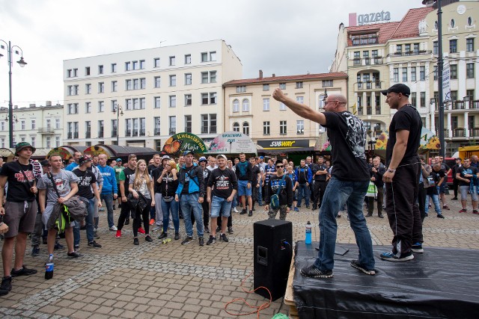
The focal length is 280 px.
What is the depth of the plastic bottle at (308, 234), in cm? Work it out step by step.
Edge pixels: (308, 221), (308, 245)
Actual span ~ 37.7 cm
Span in the image = 245 - 221 = 24 px
Distance from the camera = focal length * actual span / span in the image = 280 * 37.7 / 24 = 439.8 cm
